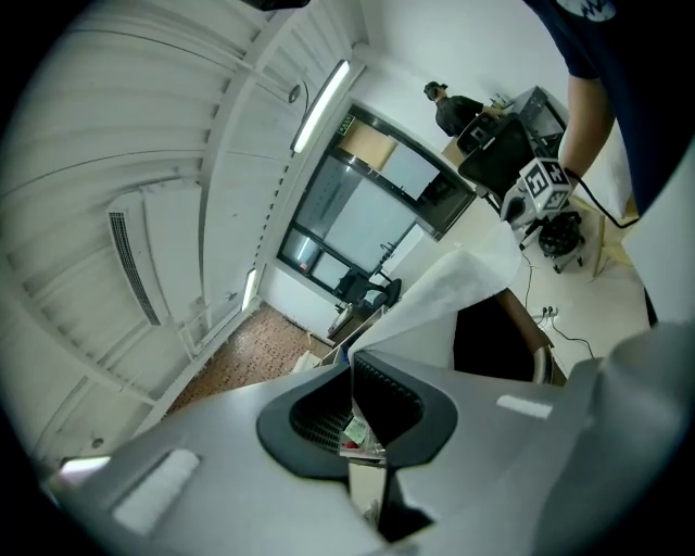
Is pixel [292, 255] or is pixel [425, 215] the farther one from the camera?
pixel [292, 255]
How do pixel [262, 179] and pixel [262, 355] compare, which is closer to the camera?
pixel [262, 179]
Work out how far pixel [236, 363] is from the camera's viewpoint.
2.87 m
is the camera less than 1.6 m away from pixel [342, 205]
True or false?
false
